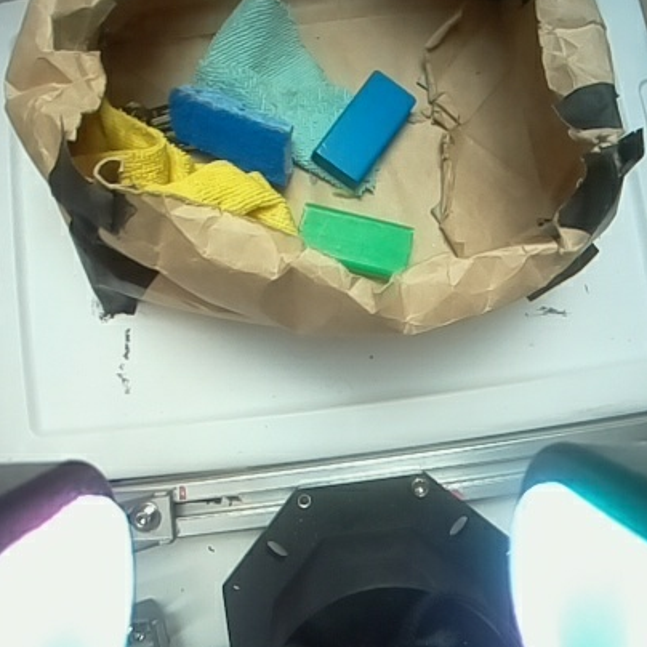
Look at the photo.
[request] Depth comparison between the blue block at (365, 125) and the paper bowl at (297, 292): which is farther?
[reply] Looks like the blue block.
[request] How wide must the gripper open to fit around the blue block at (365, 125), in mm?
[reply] That'd be about 30 mm.
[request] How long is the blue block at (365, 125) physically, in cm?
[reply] Probably 6.3 cm.
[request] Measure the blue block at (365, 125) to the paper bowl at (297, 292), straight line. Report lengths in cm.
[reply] My estimate is 14.0 cm.
